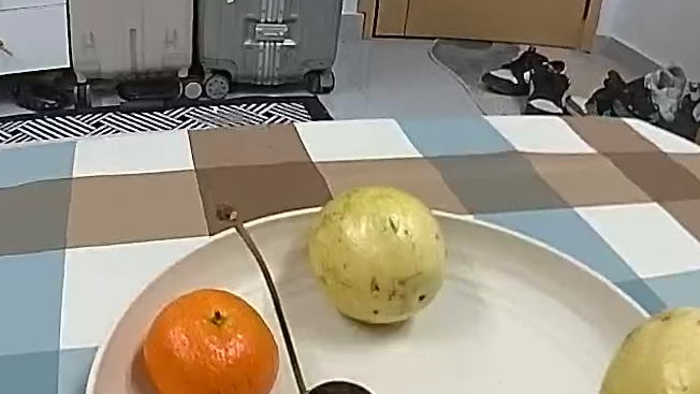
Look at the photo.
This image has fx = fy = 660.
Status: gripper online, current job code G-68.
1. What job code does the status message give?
The current job code is G-68.
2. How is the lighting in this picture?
Bright and fairly even.
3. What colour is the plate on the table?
The plate is off-white.
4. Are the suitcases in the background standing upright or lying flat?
The suitcases are standing upright.
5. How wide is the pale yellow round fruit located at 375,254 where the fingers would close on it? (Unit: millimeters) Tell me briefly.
Around 56 millimeters, I'd say.
